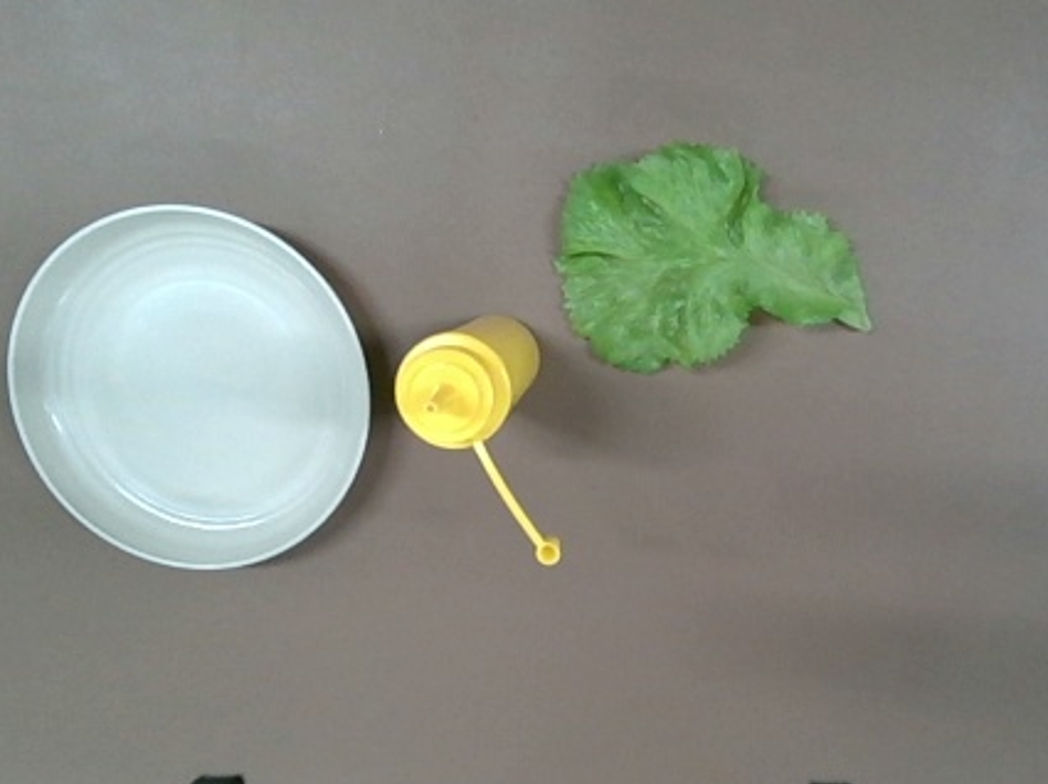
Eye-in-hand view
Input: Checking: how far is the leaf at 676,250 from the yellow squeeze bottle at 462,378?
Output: 171 millimeters.
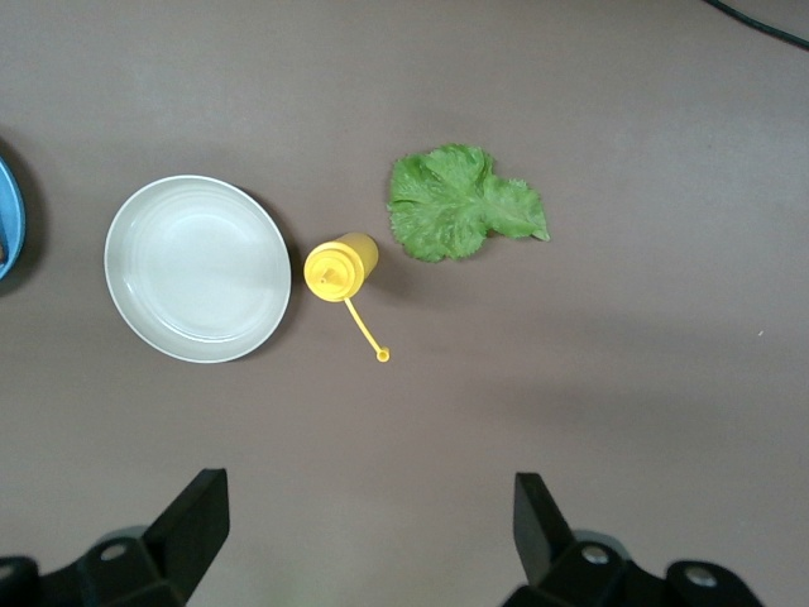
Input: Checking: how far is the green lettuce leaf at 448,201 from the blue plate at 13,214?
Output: 461 millimeters.
